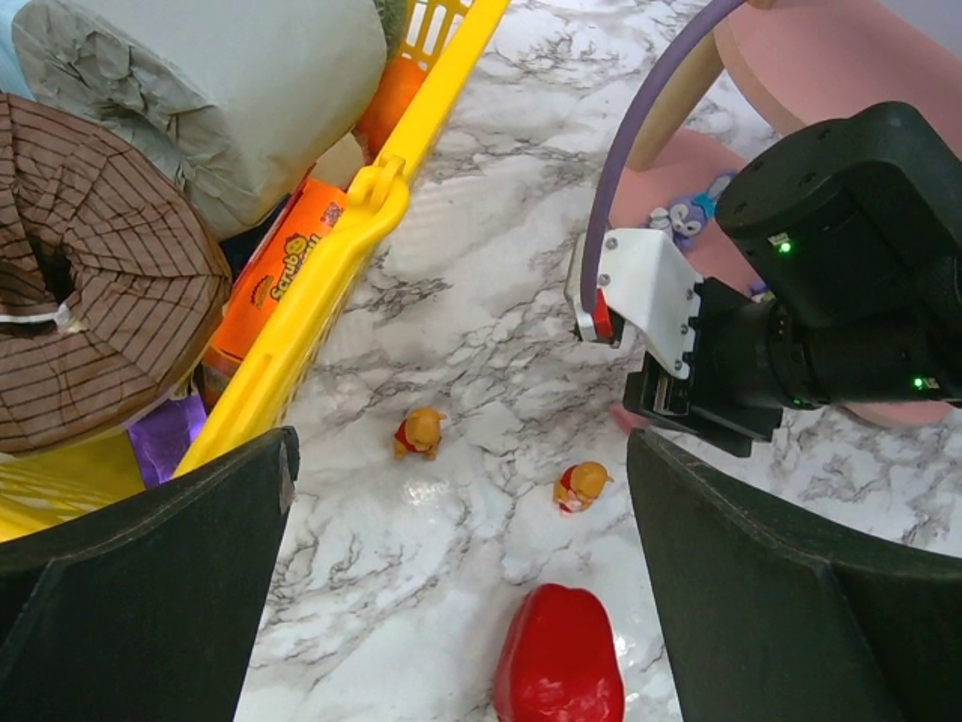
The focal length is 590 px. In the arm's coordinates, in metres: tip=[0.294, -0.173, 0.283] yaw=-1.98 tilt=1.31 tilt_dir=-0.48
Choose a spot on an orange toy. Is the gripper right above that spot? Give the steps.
Orange toy: at (418, 432)
Where the gripper would land: (365, 561)
Offset right in the image: about 0.024 m
Offset up in the image: about 0.076 m
Image right, in the arm's axes = (cos(yaw), sin(yaw)) = (cos(-1.98), sin(-1.98)) = (-0.398, -0.917)
Image up, in the arm's axes = (-sin(yaw), cos(yaw)) = (0.917, -0.398)
Move = offset right * image right + offset up * image up = 0.024 * (-0.398, -0.917) + 0.076 * (0.917, -0.398) = (0.060, -0.052) m
Target = tip + move = (0.294, -0.173) + (0.060, -0.052) = (0.354, -0.225) m
Length of the move = sqrt(0.060^2 + (-0.052)^2) = 0.079 m
Lined up (within 0.02 m)? 0.079 >= 0.02, so no
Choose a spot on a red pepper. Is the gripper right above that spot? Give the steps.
Red pepper: at (556, 676)
Where the gripper would land: (365, 561)
Offset right in the image: about 0.107 m
Offset up in the image: about -0.066 m
Image right, in the arm's axes = (cos(yaw), sin(yaw)) = (cos(-1.98), sin(-1.98)) = (-0.398, -0.917)
Image up, in the arm's axes = (-sin(yaw), cos(yaw)) = (0.917, -0.398)
Move = offset right * image right + offset up * image up = 0.107 * (-0.398, -0.917) + (-0.066) * (0.917, -0.398) = (-0.103, -0.072) m
Target = tip + move = (0.294, -0.173) + (-0.103, -0.072) = (0.191, -0.245) m
Length of the move = sqrt((-0.103)^2 + (-0.072)^2) = 0.126 m
Lined up (within 0.02 m)? 0.126 >= 0.02, so no
